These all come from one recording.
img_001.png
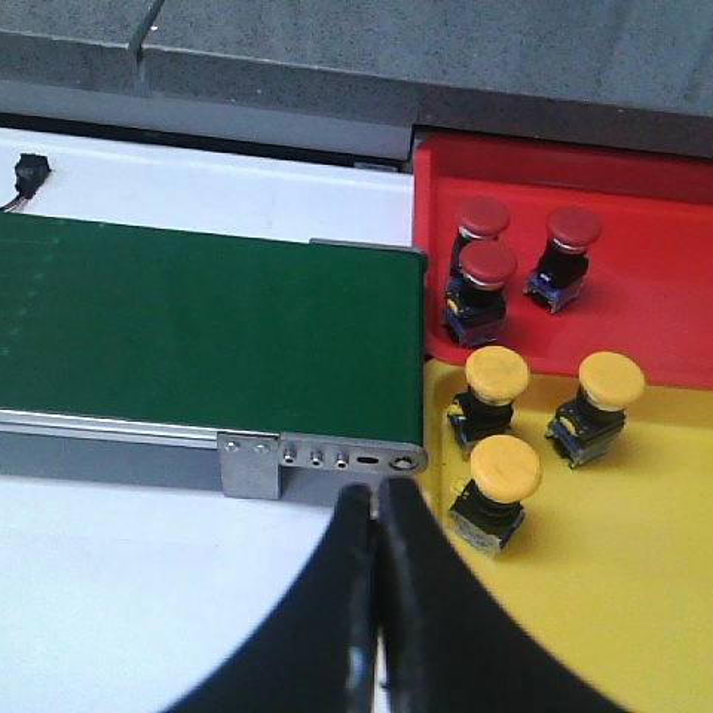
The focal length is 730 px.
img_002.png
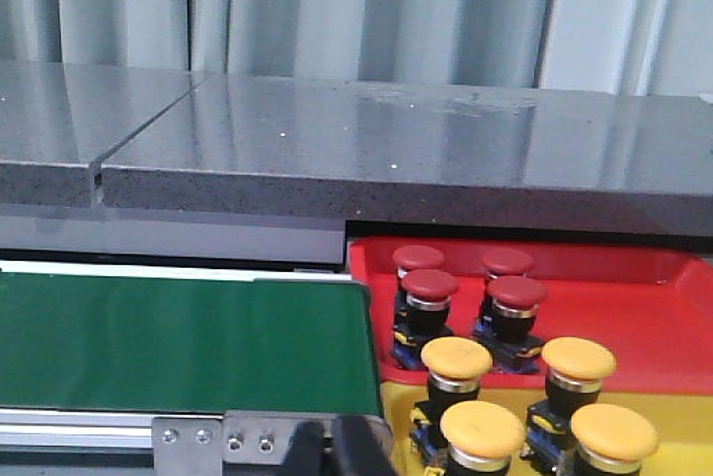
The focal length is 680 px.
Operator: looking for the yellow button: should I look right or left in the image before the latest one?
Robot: Right
